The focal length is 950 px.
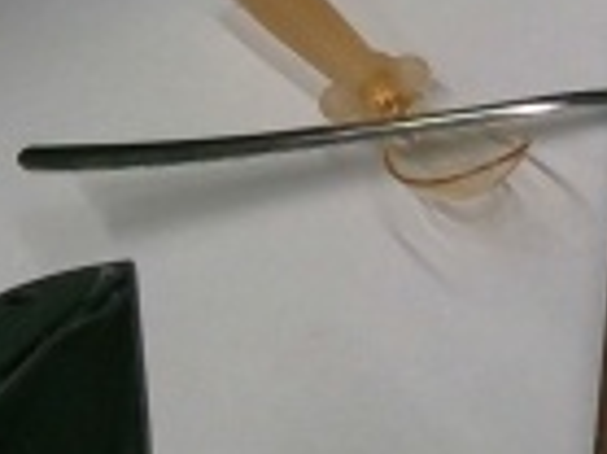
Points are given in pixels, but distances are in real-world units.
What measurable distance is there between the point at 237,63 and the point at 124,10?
0.170ft

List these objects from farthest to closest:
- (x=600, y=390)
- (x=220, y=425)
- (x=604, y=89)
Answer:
(x=604, y=89) → (x=220, y=425) → (x=600, y=390)

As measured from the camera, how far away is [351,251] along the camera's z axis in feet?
0.644

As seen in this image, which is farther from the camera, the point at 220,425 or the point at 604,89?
the point at 604,89

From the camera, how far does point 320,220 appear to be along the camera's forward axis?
0.674 feet

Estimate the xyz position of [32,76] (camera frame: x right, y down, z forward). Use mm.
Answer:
(-71, -41, 278)

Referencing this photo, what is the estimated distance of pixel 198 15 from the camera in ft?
0.913

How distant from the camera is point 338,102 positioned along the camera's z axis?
22.3 centimetres

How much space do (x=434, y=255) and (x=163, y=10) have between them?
13.3 cm

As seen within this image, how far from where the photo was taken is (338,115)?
22.3 cm

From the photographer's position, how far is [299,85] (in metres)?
0.242

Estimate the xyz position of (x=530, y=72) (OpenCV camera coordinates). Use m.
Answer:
(0.054, -0.037, 0.220)

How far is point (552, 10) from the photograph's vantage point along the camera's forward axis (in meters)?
0.234

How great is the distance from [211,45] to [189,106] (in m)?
0.026

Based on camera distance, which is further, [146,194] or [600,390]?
[146,194]

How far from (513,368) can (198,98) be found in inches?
4.72

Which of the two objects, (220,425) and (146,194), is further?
(146,194)

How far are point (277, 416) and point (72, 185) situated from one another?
9.2 cm

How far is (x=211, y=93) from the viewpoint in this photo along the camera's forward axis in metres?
0.249

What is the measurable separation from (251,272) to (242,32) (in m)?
0.091

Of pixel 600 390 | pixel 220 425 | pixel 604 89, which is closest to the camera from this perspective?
pixel 600 390

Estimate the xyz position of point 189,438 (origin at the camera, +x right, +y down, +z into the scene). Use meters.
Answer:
(-0.019, 0.037, 0.176)

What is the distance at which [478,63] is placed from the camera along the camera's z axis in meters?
0.228
